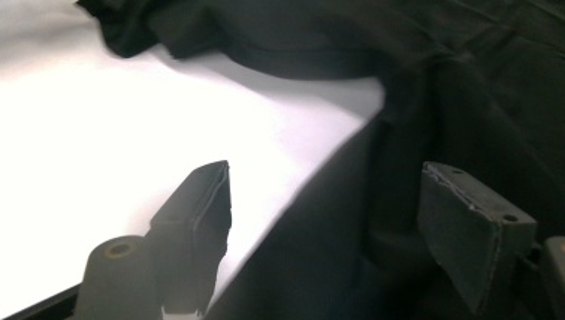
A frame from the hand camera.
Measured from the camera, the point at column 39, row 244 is 150 mm away.
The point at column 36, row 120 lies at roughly 198 mm from the camera.
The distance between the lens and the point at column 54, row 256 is 145 mm.
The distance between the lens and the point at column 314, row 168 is 162 mm.
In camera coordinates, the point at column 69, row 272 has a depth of 140 mm.
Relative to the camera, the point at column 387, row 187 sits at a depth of 143 mm.
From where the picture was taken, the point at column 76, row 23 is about 254 mm away.
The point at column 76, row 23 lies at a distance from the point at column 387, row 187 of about 261 mm.
